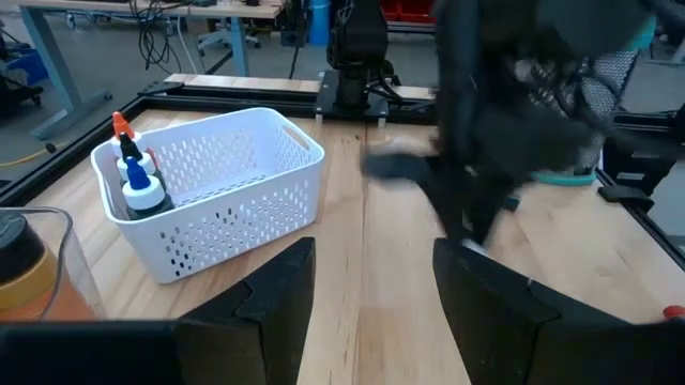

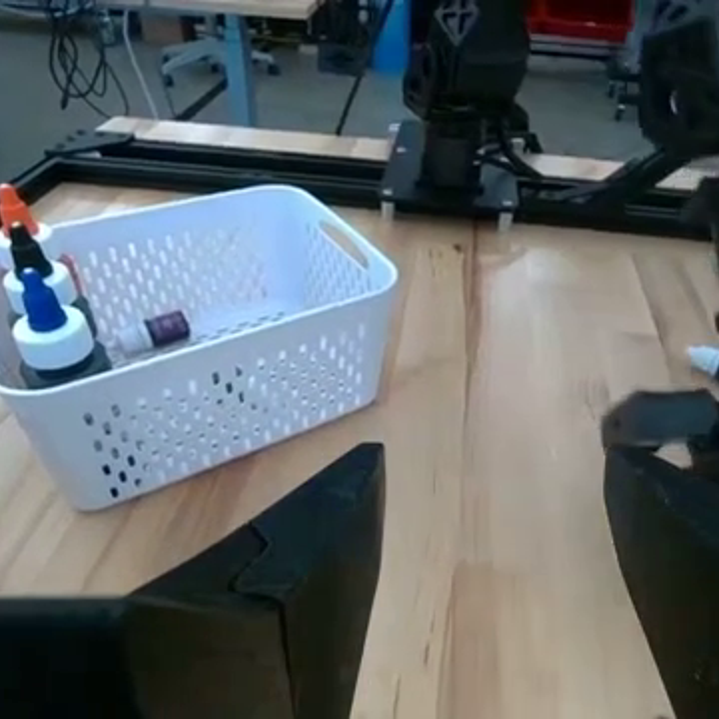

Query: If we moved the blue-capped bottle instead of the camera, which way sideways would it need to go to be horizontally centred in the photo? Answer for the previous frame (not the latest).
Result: right
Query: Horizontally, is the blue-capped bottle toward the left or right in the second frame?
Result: left
